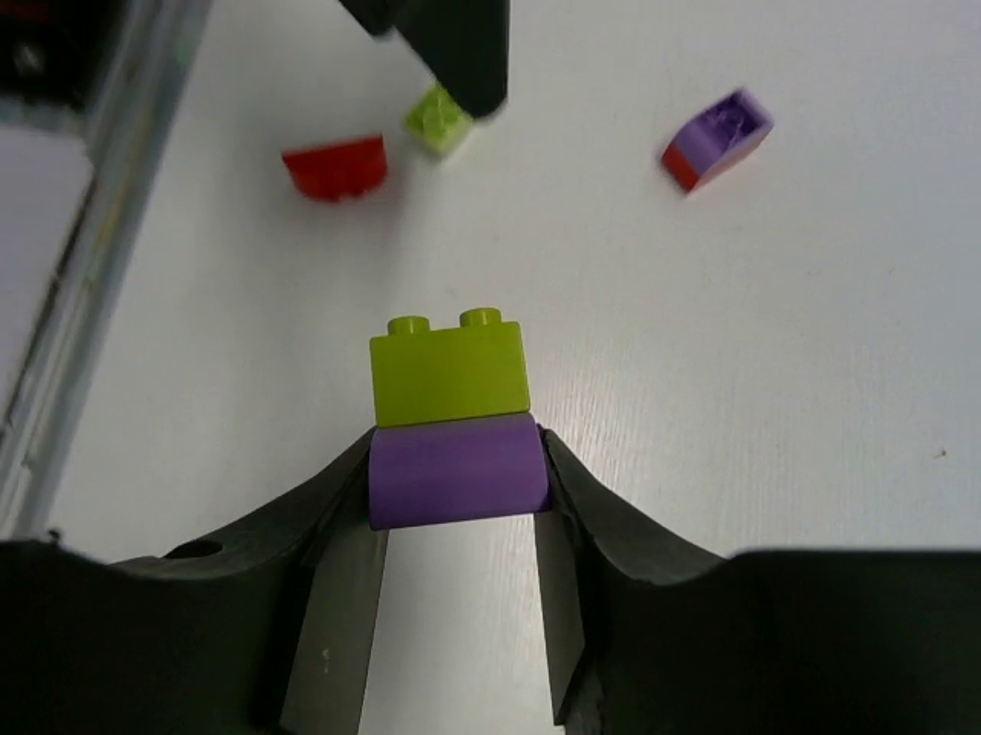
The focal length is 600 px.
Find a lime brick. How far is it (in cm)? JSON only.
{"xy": [434, 375], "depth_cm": 12.4}
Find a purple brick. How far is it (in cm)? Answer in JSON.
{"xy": [479, 467], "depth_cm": 10.9}
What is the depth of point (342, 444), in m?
0.357
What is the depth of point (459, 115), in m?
0.388
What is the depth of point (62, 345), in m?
0.359
